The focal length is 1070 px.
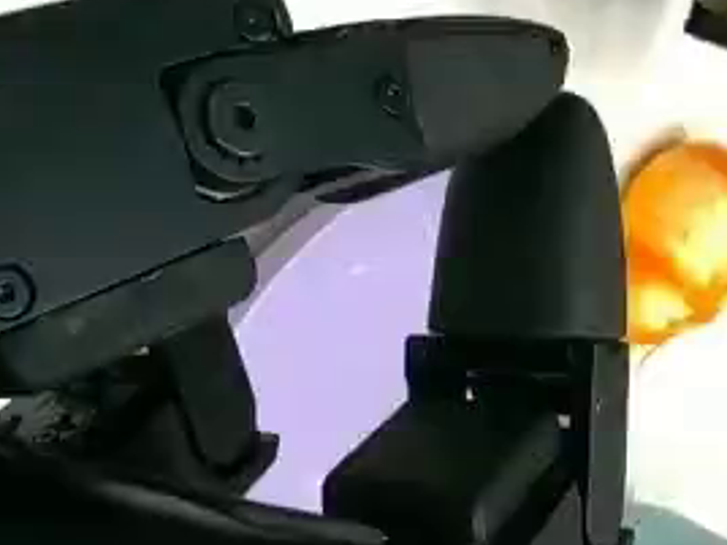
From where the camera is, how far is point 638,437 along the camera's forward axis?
51.7 centimetres

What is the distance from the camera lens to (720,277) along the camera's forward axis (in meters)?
0.415

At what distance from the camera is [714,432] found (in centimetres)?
59.8

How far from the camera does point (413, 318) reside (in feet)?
1.117

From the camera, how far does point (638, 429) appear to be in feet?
1.682

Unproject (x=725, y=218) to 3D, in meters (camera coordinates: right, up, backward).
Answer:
(0.142, 0.021, -0.408)

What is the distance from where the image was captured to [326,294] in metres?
0.304

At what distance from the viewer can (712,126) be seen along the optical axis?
458 mm

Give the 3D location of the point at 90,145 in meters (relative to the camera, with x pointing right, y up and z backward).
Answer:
(-0.019, 0.009, -0.078)

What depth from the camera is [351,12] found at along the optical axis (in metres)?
0.279

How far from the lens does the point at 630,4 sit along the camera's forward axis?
375mm
